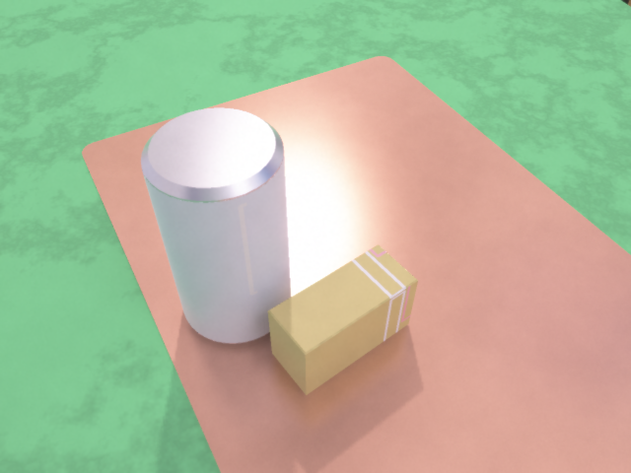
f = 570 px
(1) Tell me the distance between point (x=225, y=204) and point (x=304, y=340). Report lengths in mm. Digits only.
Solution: 82
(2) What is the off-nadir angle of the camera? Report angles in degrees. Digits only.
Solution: 42
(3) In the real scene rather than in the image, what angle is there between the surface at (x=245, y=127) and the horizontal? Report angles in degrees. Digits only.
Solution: 0
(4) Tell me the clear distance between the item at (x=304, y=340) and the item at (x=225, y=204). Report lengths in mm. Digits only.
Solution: 10
